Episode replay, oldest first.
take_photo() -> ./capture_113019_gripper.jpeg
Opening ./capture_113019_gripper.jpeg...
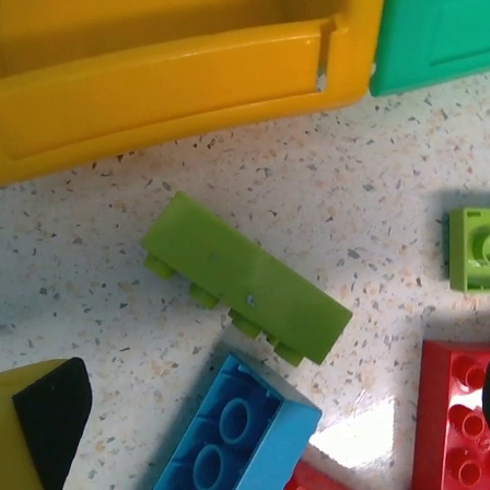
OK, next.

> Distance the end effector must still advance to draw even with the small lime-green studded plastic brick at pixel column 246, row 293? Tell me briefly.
I'd say 3.3 cm.
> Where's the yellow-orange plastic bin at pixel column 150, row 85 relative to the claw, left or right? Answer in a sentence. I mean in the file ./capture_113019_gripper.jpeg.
For the yellow-orange plastic bin at pixel column 150, row 85, it's left.
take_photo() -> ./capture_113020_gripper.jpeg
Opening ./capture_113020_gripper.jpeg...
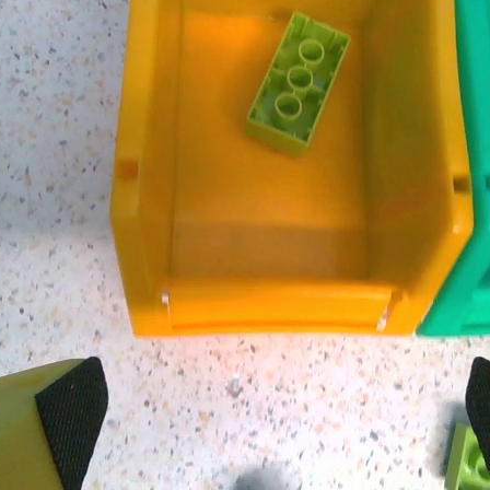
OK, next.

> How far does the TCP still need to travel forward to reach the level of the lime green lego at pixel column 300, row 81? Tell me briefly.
Roughly 15.7 cm ahead of the tips.
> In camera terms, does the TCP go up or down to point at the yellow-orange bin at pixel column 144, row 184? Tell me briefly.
Nudge it up.
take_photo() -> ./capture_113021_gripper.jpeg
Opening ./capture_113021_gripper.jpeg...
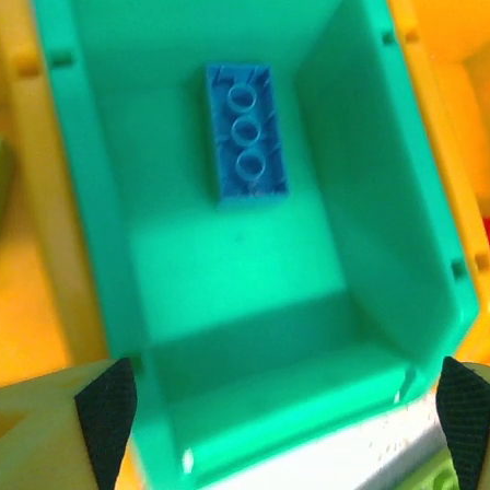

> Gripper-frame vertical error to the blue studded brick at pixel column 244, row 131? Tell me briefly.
Target offset 2.3 cm up.
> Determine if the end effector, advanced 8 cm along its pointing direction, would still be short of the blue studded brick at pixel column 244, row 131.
Yep
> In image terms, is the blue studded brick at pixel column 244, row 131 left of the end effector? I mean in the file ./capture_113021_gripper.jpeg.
Yep
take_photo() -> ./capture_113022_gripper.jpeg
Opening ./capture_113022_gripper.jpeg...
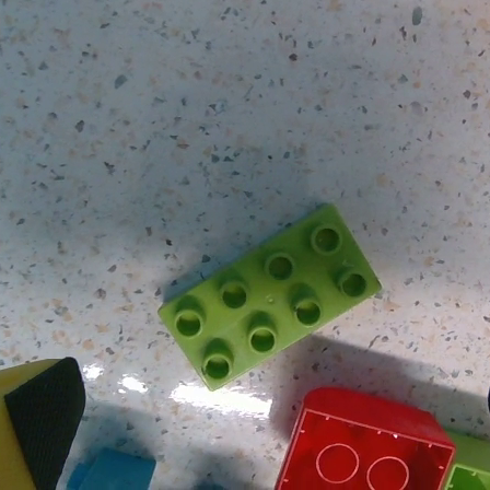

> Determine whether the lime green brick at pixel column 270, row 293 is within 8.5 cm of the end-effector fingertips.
Yep
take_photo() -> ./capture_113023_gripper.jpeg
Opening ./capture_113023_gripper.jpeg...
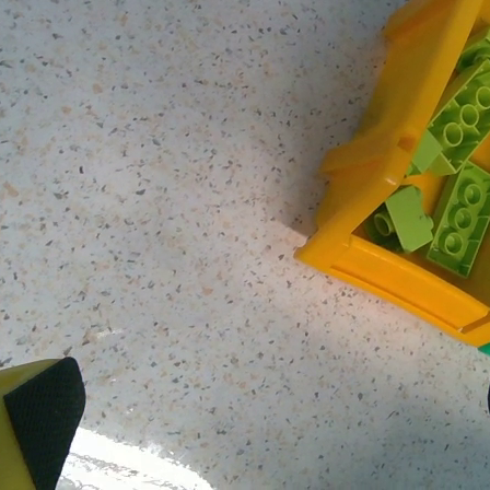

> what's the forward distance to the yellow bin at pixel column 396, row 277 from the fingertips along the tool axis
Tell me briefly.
10.5 cm ahead.
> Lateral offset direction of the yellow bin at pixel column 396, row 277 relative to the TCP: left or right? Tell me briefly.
Looks like right.
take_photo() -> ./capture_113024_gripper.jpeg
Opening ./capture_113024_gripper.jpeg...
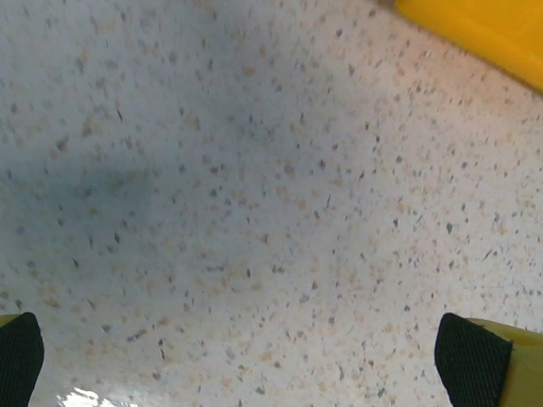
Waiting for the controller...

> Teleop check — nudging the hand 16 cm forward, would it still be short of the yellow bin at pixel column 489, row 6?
Nope
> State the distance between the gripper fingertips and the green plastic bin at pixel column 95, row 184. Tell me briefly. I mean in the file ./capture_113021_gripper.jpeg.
7.4 cm in a straight line.
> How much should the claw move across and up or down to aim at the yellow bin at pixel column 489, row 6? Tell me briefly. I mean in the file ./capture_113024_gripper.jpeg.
Move 8.3 cm right and 6.4 cm up.
